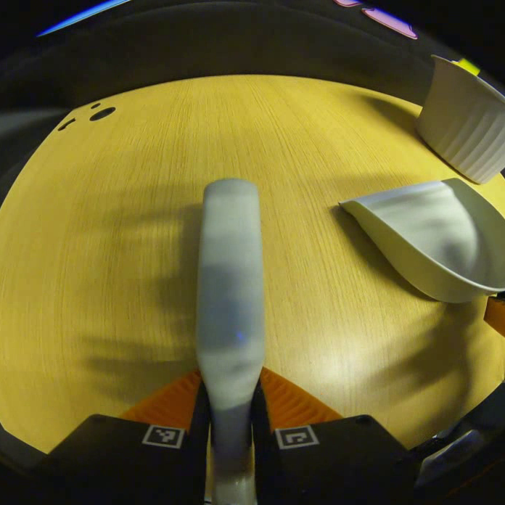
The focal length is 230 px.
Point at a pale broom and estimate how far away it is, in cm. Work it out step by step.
Position in the image: (229, 290)
Endpoints: (196, 350), (265, 350)
Size in pixels = 265 - 196 = 69 px
Physical size ≈ 3.3 cm
Distance = focal length · physical size / size in pixels = 230 · 3.3 / 69 = 11.0 cm
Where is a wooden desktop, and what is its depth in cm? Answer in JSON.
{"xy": [105, 239], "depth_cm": 18.2}
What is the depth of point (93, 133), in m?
0.244
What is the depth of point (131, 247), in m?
0.180
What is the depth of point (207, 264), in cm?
11.9
